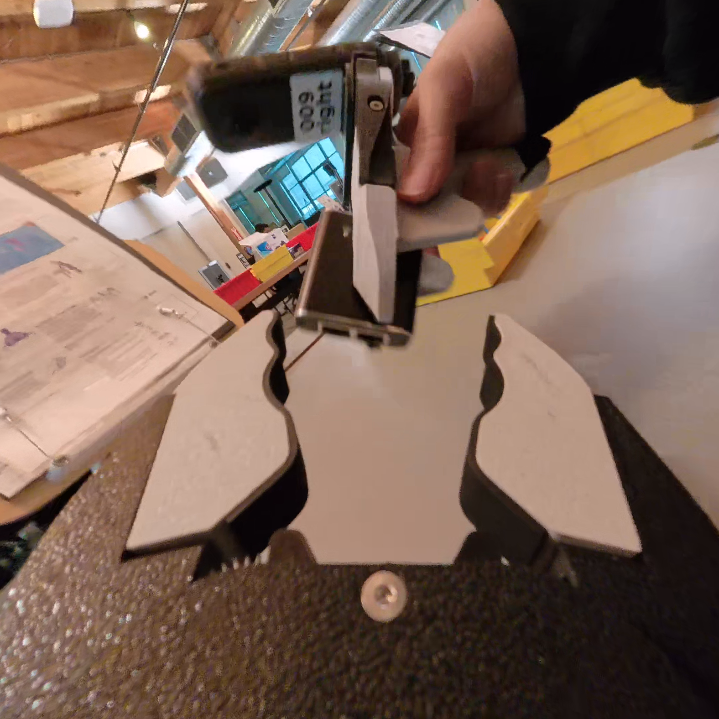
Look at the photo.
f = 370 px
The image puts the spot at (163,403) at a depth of 0.09 m.
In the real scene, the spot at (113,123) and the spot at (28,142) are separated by 0.98 m, point to point.
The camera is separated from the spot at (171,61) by 4.39 m.
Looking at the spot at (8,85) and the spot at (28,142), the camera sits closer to the spot at (8,85).
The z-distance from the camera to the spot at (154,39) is 3.98 m.
